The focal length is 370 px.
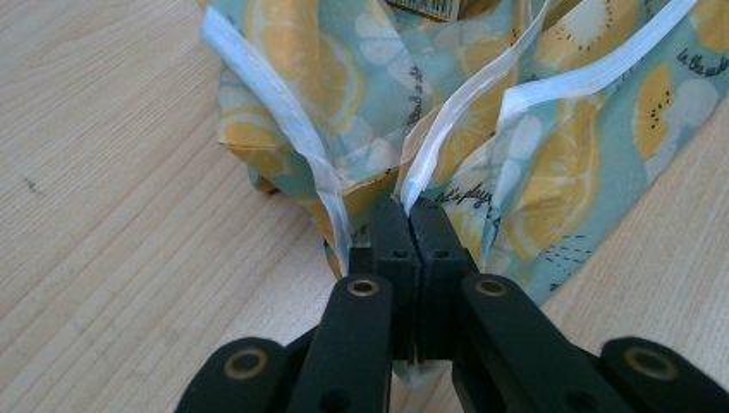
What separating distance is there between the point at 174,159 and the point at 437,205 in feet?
0.411

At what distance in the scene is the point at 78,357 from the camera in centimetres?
13.7

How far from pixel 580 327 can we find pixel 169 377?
0.481 feet

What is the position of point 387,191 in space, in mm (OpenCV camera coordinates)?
(8, -5, 123)

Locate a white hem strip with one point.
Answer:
[451, 110]

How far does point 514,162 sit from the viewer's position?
11.9cm

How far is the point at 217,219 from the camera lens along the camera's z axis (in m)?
0.155

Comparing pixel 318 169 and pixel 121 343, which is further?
pixel 121 343

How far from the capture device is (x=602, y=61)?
0.132m

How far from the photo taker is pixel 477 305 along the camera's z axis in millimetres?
67

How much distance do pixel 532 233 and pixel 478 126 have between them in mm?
41

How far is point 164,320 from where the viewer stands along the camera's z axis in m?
0.140

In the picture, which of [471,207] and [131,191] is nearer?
[471,207]

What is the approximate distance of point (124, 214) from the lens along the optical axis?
0.521 feet

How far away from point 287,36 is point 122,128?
0.121 meters

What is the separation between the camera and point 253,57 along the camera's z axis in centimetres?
10.0

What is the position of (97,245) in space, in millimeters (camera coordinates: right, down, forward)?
(-111, 16, 154)

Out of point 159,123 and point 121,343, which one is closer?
point 121,343
